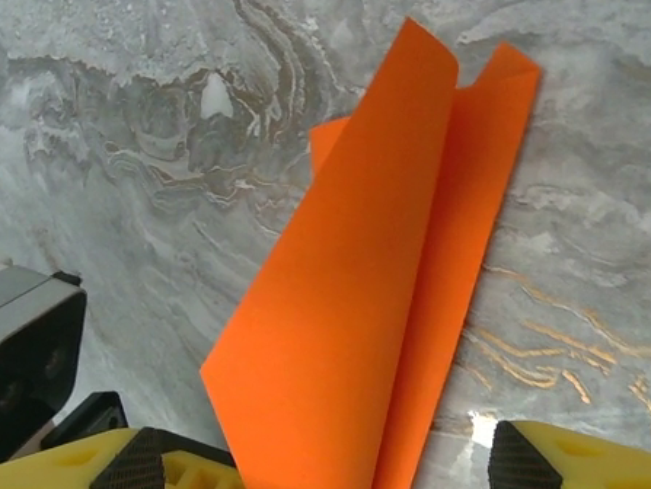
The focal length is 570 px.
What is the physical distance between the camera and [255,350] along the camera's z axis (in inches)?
5.33

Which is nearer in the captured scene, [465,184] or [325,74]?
[465,184]

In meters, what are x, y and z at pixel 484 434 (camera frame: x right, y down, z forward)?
(0.043, 0.051, 0.153)

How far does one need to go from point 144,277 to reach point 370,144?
0.191 meters

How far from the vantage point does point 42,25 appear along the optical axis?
339 mm

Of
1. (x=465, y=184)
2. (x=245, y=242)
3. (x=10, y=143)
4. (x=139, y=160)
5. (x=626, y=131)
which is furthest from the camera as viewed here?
(x=10, y=143)

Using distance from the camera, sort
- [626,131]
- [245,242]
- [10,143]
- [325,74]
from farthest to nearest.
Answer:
[10,143] → [245,242] → [325,74] → [626,131]

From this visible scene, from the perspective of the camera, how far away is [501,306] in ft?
0.478

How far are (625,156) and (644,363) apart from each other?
45 millimetres

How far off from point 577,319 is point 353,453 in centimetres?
6.5

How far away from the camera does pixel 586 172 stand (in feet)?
0.418

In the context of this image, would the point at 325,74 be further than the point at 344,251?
Yes

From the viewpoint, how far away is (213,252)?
0.234 metres

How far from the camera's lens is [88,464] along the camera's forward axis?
77mm

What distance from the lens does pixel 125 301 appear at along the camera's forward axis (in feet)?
0.970

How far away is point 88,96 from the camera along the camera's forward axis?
0.303m

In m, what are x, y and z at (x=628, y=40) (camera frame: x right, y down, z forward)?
(0.064, -0.043, 0.118)

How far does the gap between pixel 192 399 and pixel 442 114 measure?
18.8 centimetres

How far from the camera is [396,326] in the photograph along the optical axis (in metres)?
0.140

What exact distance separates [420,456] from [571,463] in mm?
96

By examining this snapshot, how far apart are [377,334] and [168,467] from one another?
3.55 inches

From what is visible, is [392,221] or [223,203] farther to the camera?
[223,203]

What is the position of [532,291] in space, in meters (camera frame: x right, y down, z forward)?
(0.051, 0.012, 0.139)
